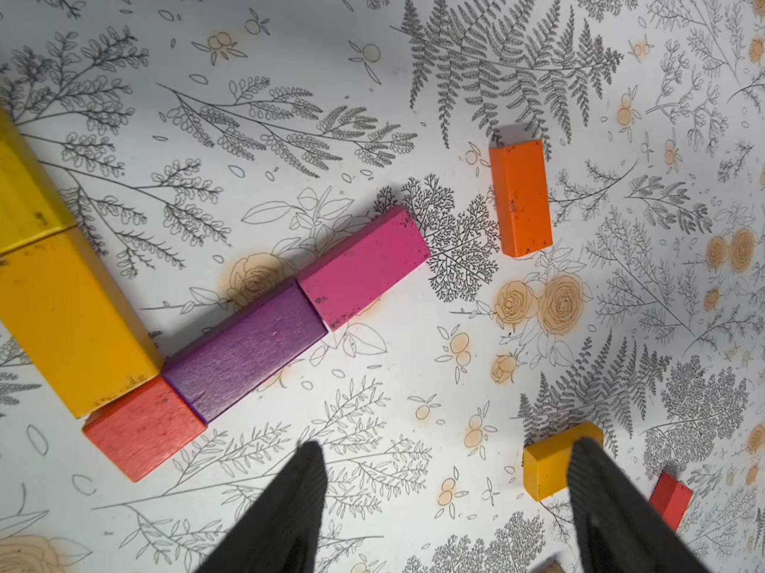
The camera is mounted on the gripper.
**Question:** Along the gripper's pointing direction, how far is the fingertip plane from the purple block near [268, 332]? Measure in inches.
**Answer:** 3.0 inches

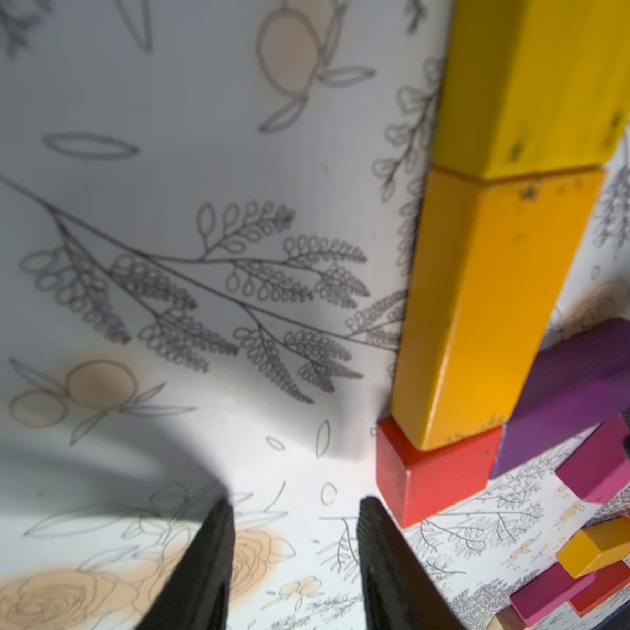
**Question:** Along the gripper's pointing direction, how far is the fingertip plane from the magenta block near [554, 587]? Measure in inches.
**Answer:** 3.1 inches

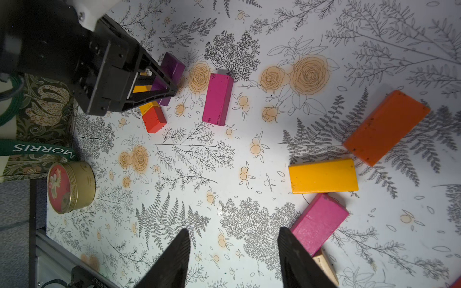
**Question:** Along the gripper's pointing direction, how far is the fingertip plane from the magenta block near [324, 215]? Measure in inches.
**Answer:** 2.2 inches

